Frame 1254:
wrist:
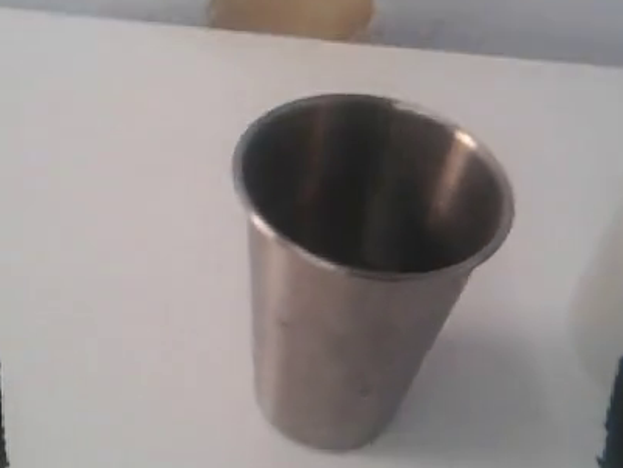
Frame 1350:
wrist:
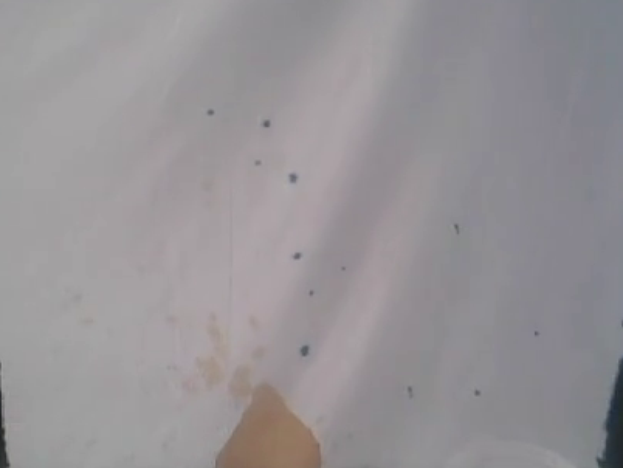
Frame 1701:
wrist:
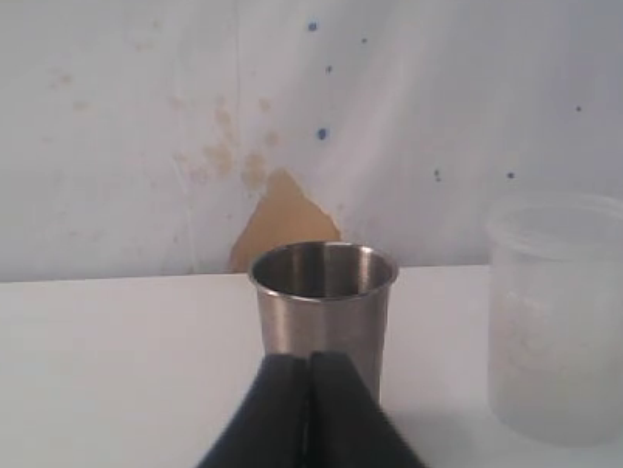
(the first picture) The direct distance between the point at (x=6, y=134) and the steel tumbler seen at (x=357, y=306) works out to 27.8 cm.
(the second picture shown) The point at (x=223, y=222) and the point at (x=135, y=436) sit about 24.9 cm from each other.
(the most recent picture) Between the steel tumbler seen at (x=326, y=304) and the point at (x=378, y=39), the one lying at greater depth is the point at (x=378, y=39).
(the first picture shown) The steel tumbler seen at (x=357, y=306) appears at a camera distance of 21.6 cm.
